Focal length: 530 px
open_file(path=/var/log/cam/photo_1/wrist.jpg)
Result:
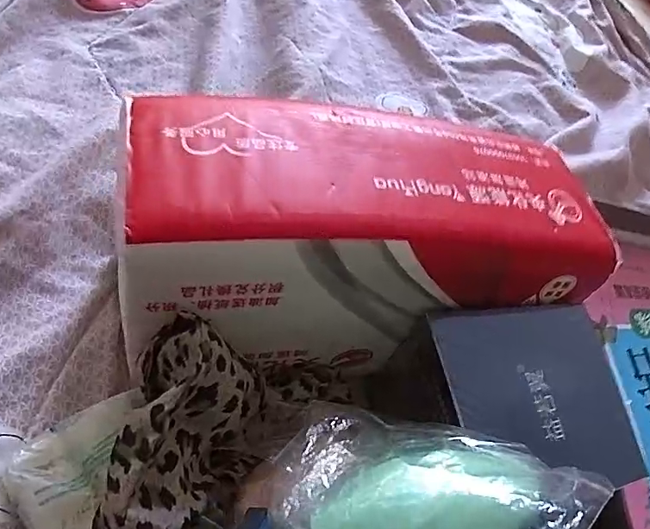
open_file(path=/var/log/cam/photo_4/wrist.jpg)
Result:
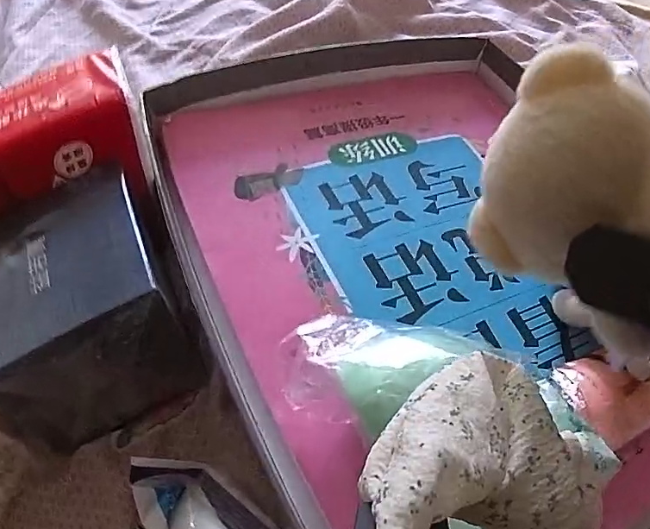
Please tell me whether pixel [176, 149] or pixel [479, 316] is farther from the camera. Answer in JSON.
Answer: {"answer": "pixel [176, 149]"}
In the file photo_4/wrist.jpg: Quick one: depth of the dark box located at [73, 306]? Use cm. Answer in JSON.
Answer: {"answer_cm": 16.2}
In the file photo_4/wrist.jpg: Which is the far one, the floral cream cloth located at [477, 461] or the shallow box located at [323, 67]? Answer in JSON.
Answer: {"answer": "shallow box"}
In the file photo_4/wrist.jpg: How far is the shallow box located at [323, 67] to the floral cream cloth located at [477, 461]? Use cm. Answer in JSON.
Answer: {"answer_cm": 26.6}
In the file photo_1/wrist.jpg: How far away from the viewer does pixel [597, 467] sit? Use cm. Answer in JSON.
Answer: {"answer_cm": 15.3}
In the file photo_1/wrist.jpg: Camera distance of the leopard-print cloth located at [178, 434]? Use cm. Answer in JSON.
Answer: {"answer_cm": 13.5}
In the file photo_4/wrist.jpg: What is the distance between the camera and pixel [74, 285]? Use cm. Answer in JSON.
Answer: {"answer_cm": 16.6}
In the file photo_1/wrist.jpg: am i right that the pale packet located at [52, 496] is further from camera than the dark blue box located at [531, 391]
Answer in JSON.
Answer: {"answer": false}
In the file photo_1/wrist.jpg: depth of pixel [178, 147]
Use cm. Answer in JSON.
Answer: {"answer_cm": 14.8}
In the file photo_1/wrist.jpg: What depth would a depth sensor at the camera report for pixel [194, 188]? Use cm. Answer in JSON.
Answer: {"answer_cm": 14.0}
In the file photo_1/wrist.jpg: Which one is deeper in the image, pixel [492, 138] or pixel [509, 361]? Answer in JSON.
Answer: {"answer": "pixel [492, 138]"}
